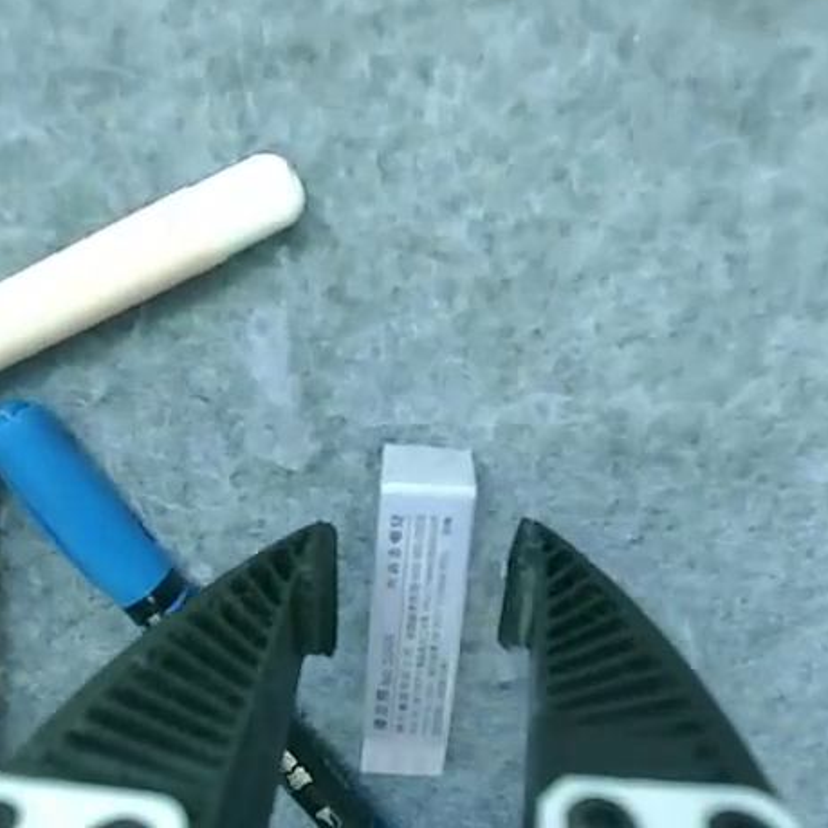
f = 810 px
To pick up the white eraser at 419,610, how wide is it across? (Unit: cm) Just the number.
1.5
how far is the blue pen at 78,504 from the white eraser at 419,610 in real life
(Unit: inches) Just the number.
2.4
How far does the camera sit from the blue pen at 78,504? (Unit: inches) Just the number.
5.5
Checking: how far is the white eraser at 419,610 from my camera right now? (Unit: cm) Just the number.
13.5
